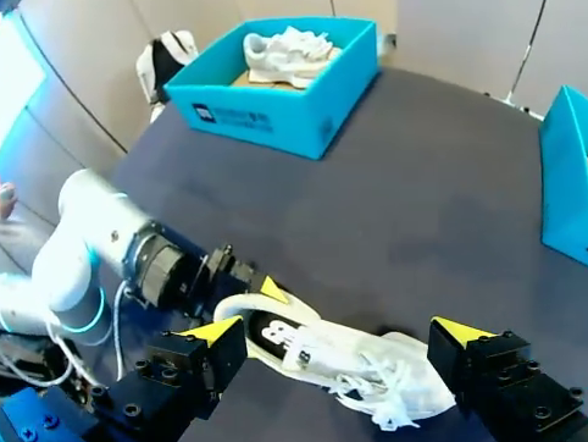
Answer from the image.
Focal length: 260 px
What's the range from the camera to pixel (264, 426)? It's 277 mm away.
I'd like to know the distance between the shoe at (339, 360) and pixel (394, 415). Straight line: 90 mm.
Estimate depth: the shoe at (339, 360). Close to 212 mm.
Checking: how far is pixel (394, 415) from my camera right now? Looks like 191 mm.
